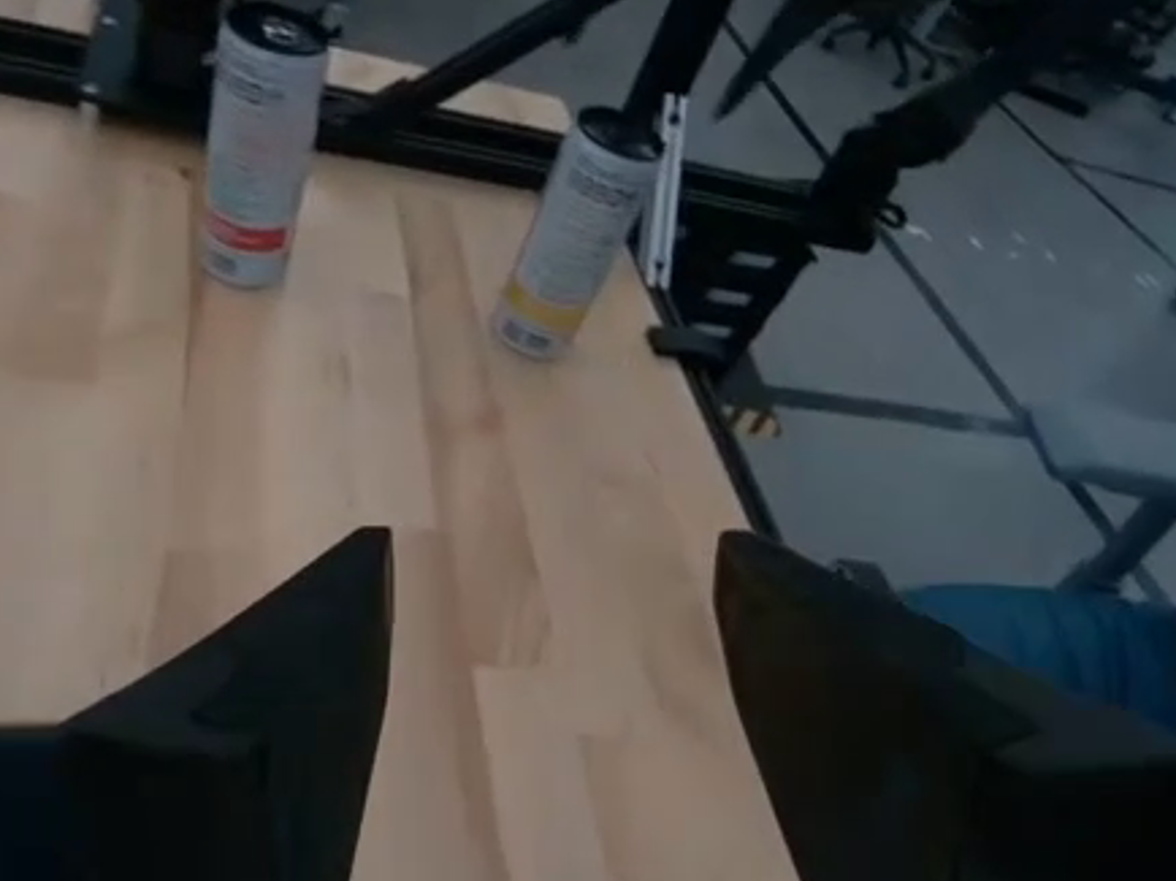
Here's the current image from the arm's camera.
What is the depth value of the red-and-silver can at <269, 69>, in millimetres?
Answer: 443 millimetres.
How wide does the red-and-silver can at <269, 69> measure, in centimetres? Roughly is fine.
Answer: 6 centimetres.
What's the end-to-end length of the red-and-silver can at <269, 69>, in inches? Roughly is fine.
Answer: 6 inches.
